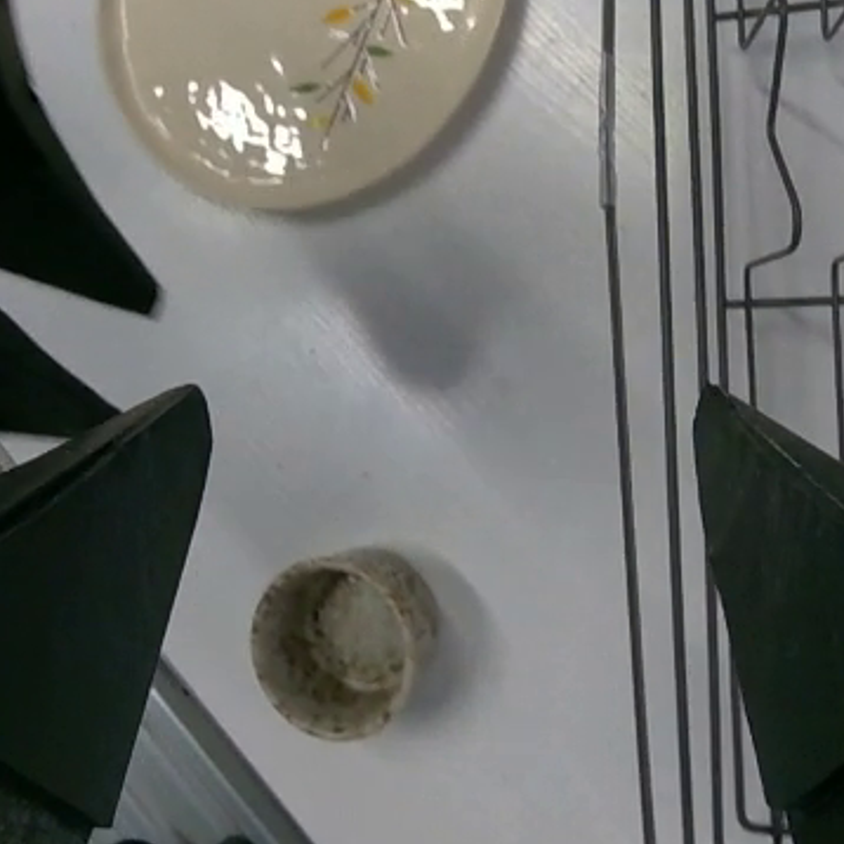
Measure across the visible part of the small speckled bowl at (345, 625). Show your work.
Real size ~ 7.6 cm
Edge pixels: (296, 725), (383, 552)
Size in the image = sqrt((383 - 296)**2 + (725 - 552)**2) = 194 px
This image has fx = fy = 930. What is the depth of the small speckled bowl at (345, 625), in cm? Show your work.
Depth = focal length * real size / size in the image = 930 * 7.6 / 194 = 36.4 cm
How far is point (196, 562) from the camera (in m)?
0.43
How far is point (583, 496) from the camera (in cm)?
37.9
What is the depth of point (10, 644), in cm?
8.9
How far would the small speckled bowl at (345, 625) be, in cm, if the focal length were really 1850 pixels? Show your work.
Depth = focal length * real size / size in the image = 1850 * 7.6 / 194 = 72.5 cm
